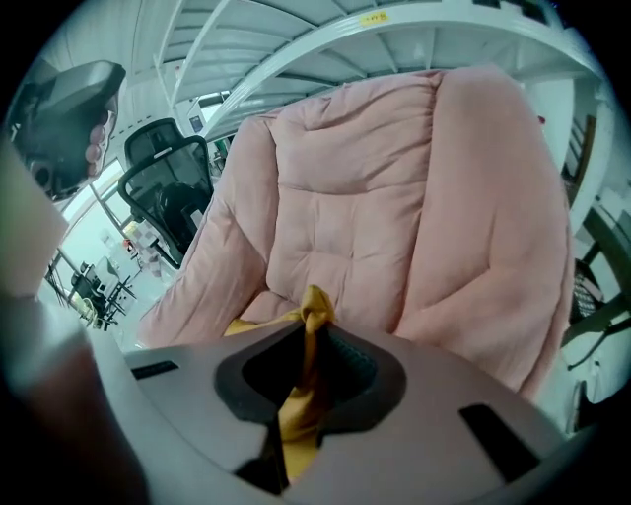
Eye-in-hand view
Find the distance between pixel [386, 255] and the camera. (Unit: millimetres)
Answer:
I'd estimate 241mm.
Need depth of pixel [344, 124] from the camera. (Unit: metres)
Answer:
Maybe 0.222m.
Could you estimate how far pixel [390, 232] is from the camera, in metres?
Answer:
Close to 0.236m.
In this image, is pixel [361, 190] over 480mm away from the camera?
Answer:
No
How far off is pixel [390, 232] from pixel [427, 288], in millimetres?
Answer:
Just about 107mm.
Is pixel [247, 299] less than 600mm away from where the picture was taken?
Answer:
Yes
